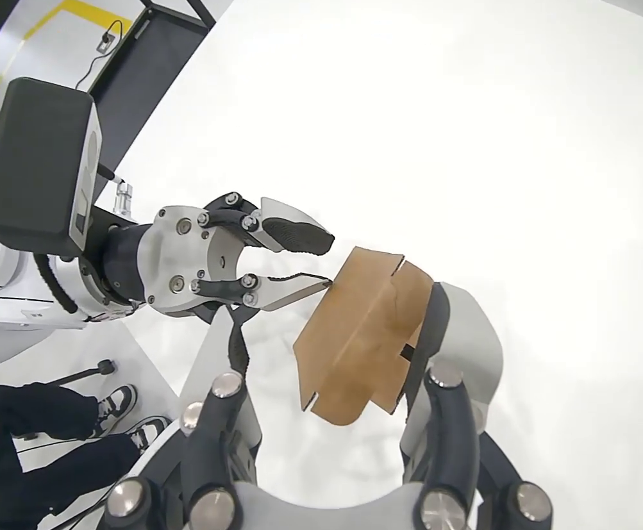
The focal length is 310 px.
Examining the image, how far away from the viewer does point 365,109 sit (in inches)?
13.92

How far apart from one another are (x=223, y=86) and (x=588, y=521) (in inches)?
23.76

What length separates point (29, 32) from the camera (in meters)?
1.989

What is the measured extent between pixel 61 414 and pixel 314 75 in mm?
1049

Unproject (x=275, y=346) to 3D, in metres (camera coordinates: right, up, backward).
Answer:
(-0.051, -0.089, -0.325)

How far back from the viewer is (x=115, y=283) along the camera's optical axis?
0.211m

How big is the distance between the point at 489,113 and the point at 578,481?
1.078 ft

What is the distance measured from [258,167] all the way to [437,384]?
361mm

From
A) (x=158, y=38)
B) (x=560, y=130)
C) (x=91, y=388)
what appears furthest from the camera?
(x=91, y=388)

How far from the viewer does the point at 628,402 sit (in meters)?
0.204

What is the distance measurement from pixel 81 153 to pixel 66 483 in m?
0.933

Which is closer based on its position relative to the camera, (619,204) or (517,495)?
(517,495)

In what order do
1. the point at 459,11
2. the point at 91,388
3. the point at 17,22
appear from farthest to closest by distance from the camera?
the point at 17,22, the point at 91,388, the point at 459,11

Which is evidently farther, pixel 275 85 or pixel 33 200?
pixel 275 85

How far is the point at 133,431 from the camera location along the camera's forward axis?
89.8 centimetres

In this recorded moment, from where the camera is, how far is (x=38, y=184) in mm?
124

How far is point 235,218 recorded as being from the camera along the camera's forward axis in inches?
7.58

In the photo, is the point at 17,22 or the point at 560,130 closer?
the point at 560,130

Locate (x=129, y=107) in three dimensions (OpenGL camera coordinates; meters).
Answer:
(-0.497, 0.400, -0.824)

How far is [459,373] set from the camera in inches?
3.01

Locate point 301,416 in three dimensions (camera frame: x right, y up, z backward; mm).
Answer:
(-23, -152, -296)

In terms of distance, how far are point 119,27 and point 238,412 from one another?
7.215 ft

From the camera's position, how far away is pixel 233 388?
79 mm
